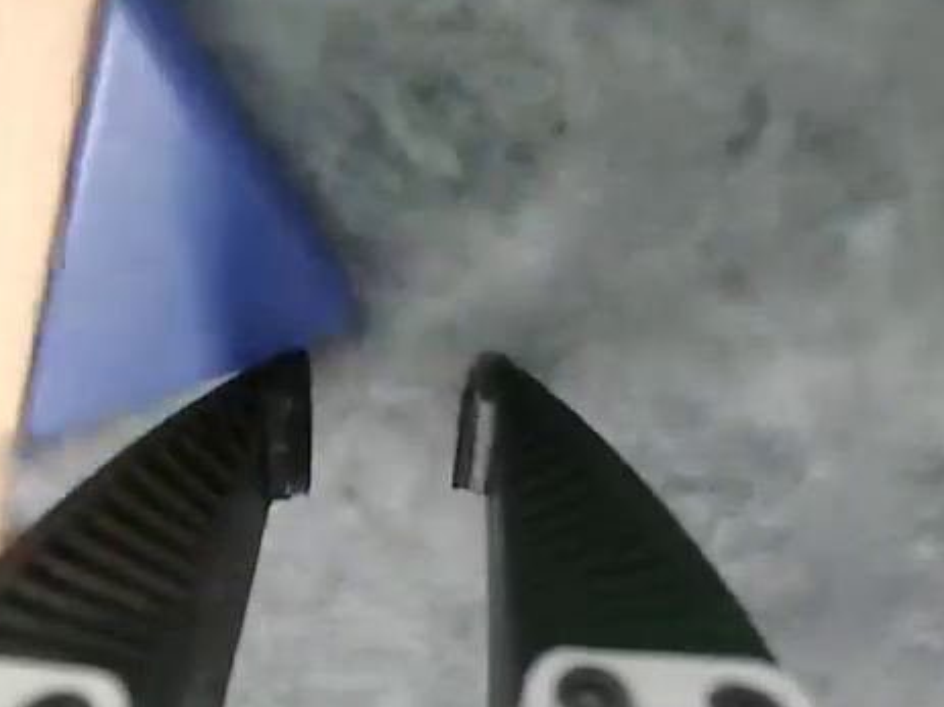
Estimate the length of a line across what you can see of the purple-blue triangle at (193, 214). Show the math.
True span: about 3.0 cm
Edge pixels: (69, 191), (325, 240)
Span in the image = sqrt((325 - 69)^2 + (240 - 191)^2) = 261 px
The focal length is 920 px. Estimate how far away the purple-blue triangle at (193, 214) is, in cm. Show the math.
Depth = focal length * true span / span in the image = 920 * 3.0 / 261 = 10.6 cm
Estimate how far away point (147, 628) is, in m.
0.083
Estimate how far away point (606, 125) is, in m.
0.103
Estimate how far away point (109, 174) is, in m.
0.104
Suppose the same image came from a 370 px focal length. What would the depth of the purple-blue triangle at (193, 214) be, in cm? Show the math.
Depth = focal length * true span / span in the image = 370 * 3.0 / 261 = 4.3 cm
